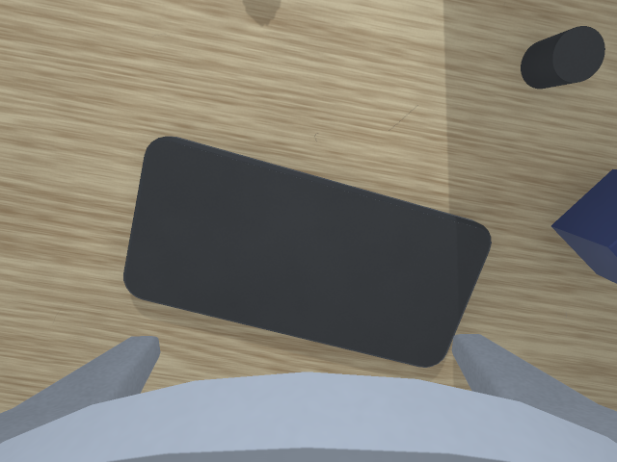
Prompt: Compute the depth of the phone near (300, 253) in camera coordinates. Give it in inches.
Response: 6.2 inches

Prompt: Compute the depth of the cap near (563, 58) in camera coordinates. Give it in inches.
Response: 5.1 inches

Prompt: Compute the depth of the point at (69, 77) in camera coordinates. Give it in inches.
Response: 5.8 inches

Prompt: Compute the depth of the point at (259, 184) in camera coordinates. Give it in inches.
Response: 6.0 inches

Prompt: Compute the depth of the point at (454, 323) in camera coordinates. Give it in inches.
Response: 6.6 inches

Prompt: Compute the depth of the point at (420, 96) in camera coordinates. Give it in inches.
Response: 6.0 inches

Prompt: Estimate the distance between the camera and the point at (492, 268). Give it in inches.
Response: 6.7 inches

